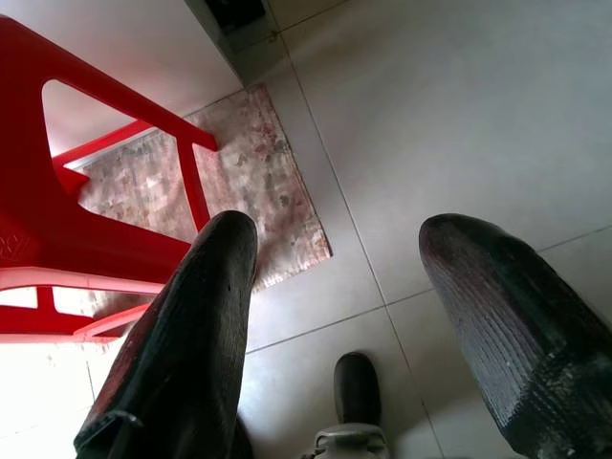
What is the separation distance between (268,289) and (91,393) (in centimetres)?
39.4

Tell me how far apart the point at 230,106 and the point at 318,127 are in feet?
0.61

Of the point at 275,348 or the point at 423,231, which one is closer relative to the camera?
the point at 423,231

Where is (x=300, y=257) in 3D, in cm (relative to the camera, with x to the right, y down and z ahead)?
(-1.1, 5.1, 69.4)

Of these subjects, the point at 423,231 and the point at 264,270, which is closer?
the point at 423,231

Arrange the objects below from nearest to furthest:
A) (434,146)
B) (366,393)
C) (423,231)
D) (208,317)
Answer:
(208,317), (423,231), (366,393), (434,146)

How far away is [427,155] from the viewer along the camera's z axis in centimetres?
68.5

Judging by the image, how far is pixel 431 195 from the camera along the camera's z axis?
0.67 m

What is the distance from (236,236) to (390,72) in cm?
75.4

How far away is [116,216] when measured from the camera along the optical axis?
30.50 inches

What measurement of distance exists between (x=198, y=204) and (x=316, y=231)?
0.21 meters

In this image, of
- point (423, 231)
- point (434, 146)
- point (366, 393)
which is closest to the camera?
point (423, 231)

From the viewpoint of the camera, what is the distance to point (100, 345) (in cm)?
74.1

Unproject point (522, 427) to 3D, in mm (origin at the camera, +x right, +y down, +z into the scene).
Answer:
(37, 34, 66)

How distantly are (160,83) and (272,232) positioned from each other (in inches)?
12.83

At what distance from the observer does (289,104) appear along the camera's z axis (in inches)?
29.40

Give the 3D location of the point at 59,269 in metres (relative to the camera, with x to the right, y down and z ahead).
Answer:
(-0.226, 0.037, 0.355)

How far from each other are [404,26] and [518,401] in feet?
2.87

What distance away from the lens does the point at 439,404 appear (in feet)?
2.02

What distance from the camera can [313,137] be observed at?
72.6cm

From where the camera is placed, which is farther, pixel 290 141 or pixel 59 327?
pixel 290 141

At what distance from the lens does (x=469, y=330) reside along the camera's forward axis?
0.08 m

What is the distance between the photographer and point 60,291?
0.78 meters
